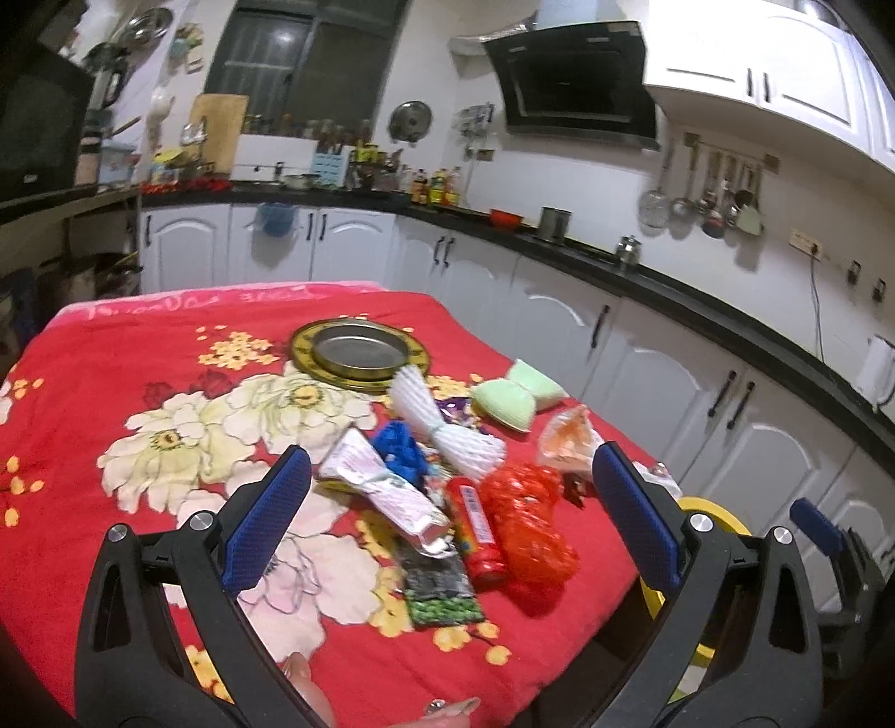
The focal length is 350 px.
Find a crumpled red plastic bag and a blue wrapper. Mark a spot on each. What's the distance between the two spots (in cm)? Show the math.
Crumpled red plastic bag: at (526, 516), depth ≈ 24.1 cm
Blue wrapper: at (400, 448), depth ≈ 27.2 cm
Gap across the image ≈ 11.0 cm
Depth gap = 27.2 - 24.1 = 3.1 cm
Straight-line distance = sqrt(gap across the image^2 + depth gap^2) = sqrt(11.0^2 + 3.1^2) = 11.4 cm
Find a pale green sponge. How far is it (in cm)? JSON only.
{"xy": [515, 395], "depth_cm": 41.2}
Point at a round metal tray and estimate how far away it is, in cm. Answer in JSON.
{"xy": [358, 353], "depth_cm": 47.2}
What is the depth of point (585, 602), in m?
0.21
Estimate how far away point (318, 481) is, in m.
0.26
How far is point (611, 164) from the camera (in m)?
1.27
